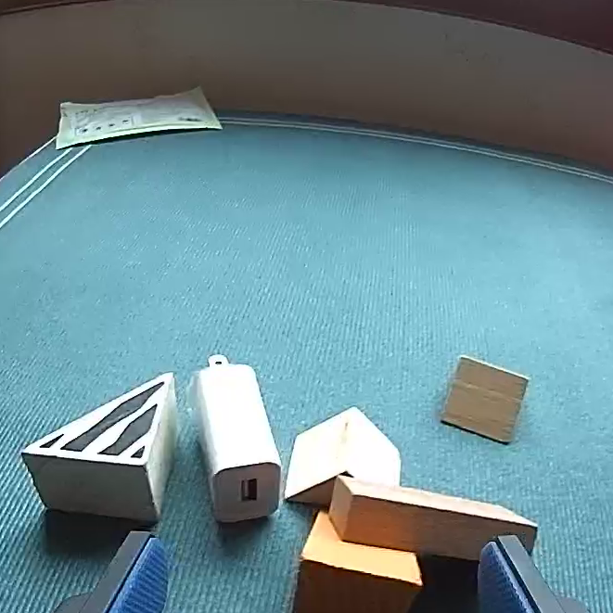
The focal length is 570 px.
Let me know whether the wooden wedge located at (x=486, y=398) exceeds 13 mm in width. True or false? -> True
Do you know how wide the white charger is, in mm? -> Around 22 mm
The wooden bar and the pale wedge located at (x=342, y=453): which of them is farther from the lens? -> The pale wedge
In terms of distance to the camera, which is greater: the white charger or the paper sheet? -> The paper sheet
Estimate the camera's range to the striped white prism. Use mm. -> Around 158 mm
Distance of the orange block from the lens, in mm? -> Around 134 mm
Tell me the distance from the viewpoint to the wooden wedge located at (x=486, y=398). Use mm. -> Around 220 mm
